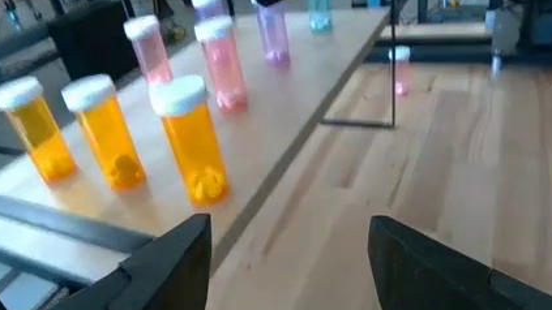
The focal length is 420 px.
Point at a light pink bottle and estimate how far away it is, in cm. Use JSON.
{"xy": [214, 29], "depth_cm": 28.2}
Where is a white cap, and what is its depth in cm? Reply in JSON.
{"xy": [15, 94], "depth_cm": 24.3}
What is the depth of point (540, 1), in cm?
56.9
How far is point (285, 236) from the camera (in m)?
0.409
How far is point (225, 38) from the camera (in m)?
0.284
